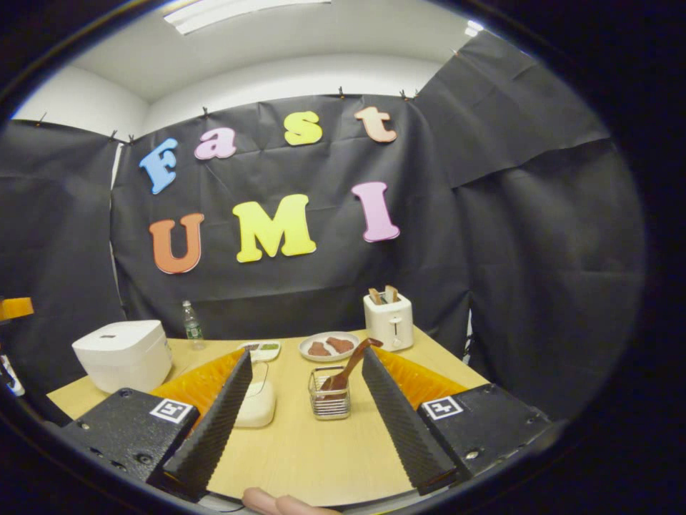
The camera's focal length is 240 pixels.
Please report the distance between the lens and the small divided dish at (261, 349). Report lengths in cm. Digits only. 71.4
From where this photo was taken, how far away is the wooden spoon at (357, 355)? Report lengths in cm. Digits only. 36.9
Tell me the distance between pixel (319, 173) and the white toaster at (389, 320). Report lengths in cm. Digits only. 78.5
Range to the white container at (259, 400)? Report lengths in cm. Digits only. 34.4
